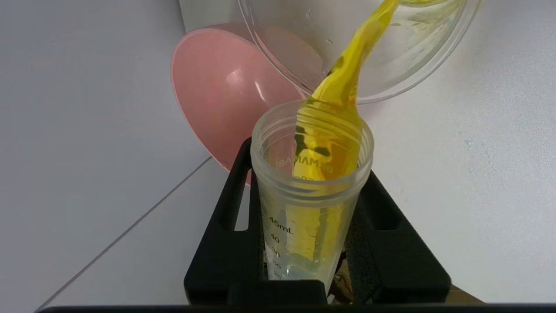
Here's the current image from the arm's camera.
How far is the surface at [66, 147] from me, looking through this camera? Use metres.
0.251 metres
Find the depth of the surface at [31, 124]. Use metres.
0.221 metres
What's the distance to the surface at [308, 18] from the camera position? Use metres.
0.225 metres
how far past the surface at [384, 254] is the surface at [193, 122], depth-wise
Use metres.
0.196 metres
